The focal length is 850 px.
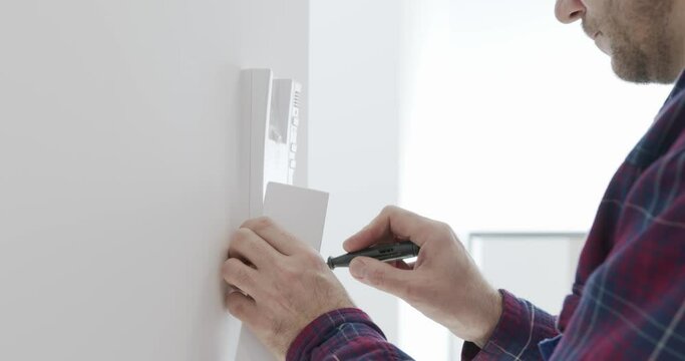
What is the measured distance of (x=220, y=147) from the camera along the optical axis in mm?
743

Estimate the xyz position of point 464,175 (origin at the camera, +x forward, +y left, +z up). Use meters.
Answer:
(3.22, -0.46, 0.02)

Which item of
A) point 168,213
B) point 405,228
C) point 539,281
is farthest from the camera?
point 539,281

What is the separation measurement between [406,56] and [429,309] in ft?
4.22

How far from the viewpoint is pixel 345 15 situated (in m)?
1.97

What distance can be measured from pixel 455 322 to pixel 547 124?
7.87 feet

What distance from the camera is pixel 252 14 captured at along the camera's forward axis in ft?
2.70

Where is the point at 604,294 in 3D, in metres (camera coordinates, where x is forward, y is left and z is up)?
(0.49, -0.15, -0.07)

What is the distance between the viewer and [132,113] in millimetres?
567

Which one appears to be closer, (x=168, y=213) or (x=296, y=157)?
(x=168, y=213)

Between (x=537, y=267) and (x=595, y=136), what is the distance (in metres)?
0.53

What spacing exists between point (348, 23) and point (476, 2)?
1.32 meters

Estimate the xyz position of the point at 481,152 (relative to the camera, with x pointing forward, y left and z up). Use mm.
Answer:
(3209, -524, 104)

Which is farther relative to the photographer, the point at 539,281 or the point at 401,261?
the point at 539,281

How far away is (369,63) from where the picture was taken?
1975 mm

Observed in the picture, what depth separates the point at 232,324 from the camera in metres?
0.81

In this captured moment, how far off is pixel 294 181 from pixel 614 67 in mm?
396

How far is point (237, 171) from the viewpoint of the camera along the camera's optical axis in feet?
2.59

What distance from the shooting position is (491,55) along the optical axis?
10.4 feet

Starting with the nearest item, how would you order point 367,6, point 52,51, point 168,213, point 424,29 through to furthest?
point 52,51 < point 168,213 < point 367,6 < point 424,29

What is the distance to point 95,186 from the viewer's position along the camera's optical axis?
52 centimetres

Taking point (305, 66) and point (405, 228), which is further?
point (305, 66)

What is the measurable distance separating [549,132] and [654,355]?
278cm
